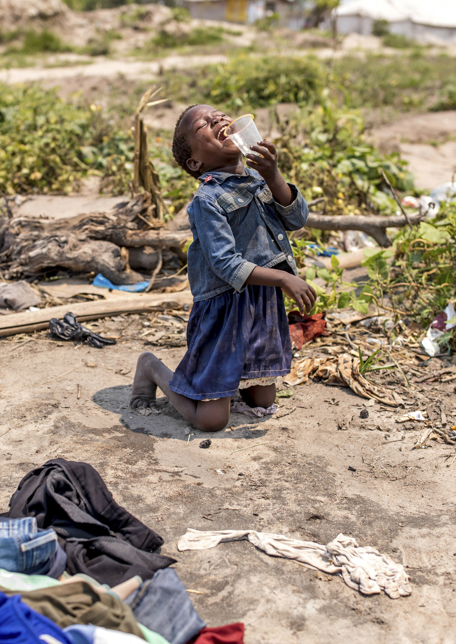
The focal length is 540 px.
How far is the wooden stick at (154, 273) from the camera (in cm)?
441.4
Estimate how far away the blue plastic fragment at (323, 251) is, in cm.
471.5
